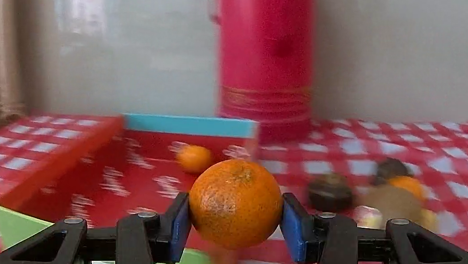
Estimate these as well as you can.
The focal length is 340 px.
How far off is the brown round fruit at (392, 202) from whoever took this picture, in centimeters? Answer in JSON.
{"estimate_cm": 22.8}
